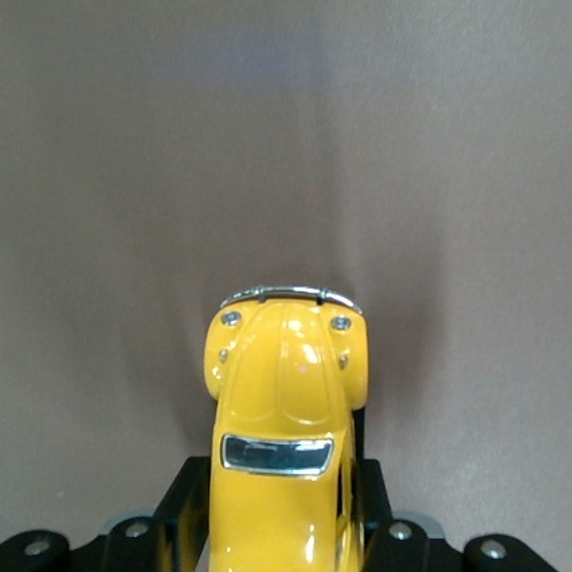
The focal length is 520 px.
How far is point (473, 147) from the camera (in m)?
0.151
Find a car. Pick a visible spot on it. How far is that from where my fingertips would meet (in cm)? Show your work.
Where the fingertips would meet: at (285, 488), depth ~ 16.4 cm
Car: at (285, 471), depth ~ 13.3 cm
Ahead = object depth - fingertip depth = 13.3 - 16.4 = -3.1 cm
Right of the fingertips ~ 0.2 cm
Down from the fingertips ~ -1.5 cm
Distance = sqrt(ahead**2 + right**2 + down**2) = sqrt((-3.1)**2 + 0.2**2 + (-1.5)**2) = 3.4 cm
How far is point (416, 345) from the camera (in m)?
0.161
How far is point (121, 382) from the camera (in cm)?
17.0
